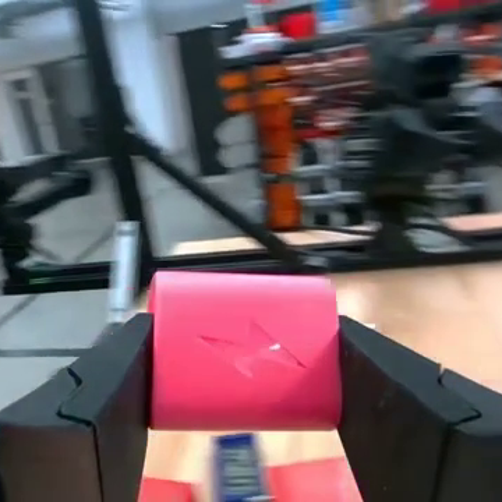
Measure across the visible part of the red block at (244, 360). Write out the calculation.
Real size ≈ 3.1 cm
Edge pixels: (244, 274), (244, 430)
Apparent size = 430 − 274 = 156 px
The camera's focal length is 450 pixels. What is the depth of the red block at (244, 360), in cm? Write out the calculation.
Distance = focal length × real size / apparent size = 450 × 3.1 / 156 = 8.9 cm
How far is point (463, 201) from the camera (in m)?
2.054
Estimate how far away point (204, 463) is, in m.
0.354
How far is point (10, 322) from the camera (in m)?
2.675
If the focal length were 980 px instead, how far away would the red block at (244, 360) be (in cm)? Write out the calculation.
Distance = focal length × real size / apparent size = 980 × 3.1 / 156 = 19.5 cm
